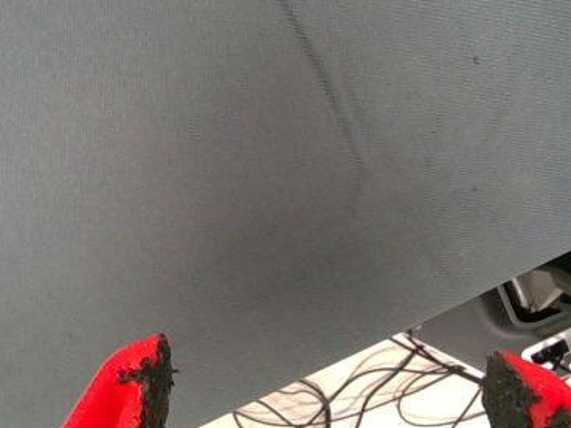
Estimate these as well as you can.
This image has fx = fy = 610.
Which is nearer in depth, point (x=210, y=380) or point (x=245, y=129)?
Point (x=245, y=129)
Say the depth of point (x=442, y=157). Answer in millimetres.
212 millimetres
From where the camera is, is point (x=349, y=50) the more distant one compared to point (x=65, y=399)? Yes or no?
No
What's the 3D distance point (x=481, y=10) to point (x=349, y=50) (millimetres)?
44 millimetres
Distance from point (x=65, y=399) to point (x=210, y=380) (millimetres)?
56 millimetres
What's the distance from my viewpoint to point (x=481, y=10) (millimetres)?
195 millimetres
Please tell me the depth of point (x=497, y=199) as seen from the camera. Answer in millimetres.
221 millimetres
